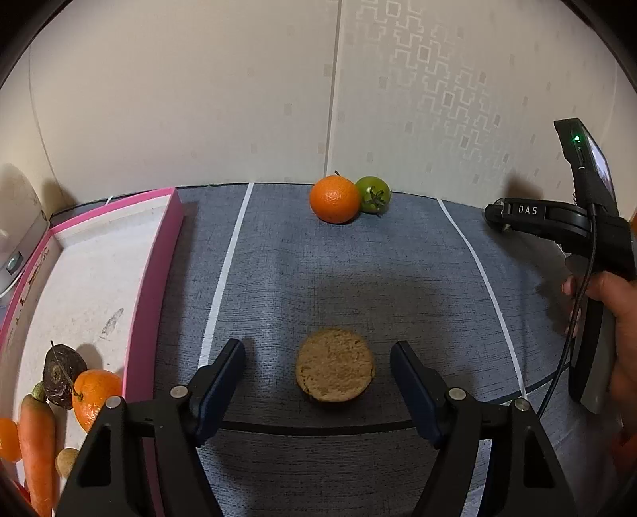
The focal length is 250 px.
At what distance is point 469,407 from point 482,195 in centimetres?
25.7

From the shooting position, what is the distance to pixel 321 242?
17.7 centimetres

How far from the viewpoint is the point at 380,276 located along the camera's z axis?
0.524ft

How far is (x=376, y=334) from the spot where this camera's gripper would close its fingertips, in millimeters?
34

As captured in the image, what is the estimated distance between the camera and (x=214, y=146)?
0.631 feet

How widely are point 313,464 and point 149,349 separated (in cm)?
10.2

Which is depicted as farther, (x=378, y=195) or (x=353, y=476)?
(x=378, y=195)

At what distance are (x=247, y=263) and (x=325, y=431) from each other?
11.4cm

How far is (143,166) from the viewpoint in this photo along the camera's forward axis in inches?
7.67

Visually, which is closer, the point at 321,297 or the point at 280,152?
the point at 321,297

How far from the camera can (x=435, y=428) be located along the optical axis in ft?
0.194

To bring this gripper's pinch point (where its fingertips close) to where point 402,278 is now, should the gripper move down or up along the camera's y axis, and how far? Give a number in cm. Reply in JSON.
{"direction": "up", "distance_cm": 3.4}

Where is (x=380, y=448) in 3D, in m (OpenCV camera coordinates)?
(0.030, 0.080, 0.093)

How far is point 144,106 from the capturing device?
0.145 m

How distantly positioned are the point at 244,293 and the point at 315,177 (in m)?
0.141

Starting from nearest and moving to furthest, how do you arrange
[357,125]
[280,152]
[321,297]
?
[321,297], [357,125], [280,152]

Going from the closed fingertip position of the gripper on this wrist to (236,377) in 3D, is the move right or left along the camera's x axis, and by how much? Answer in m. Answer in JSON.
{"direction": "left", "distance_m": 0.035}

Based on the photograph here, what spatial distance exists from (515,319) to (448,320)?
2.72 inches

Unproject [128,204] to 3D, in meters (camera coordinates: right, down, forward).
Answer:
(-0.170, -0.067, 0.165)

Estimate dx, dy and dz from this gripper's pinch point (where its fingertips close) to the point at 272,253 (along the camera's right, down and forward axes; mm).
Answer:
(-30, -52, 36)

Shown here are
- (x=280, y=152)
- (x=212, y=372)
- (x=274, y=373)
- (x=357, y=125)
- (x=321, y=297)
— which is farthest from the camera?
(x=280, y=152)

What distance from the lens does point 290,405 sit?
105 mm

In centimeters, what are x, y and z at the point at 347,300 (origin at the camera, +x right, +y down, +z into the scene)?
(1.8, 1.3, 14.6)

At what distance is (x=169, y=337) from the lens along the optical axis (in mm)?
121

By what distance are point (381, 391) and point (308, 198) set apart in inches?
6.64

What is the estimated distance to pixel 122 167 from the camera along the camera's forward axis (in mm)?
190

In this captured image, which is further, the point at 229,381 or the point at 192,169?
the point at 192,169
